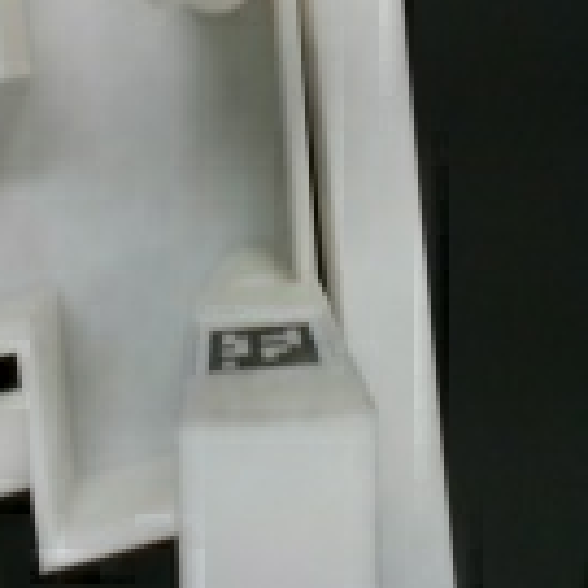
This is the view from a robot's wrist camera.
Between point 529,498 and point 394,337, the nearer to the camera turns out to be point 394,337.
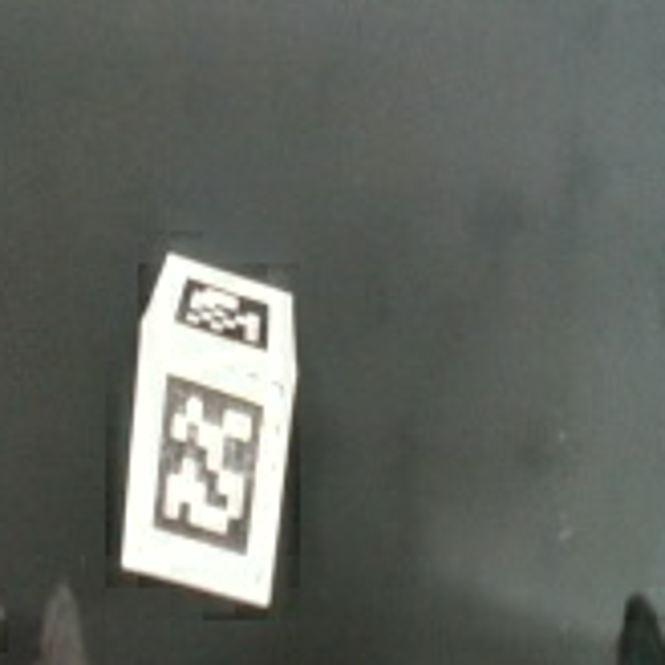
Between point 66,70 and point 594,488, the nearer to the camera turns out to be point 66,70.
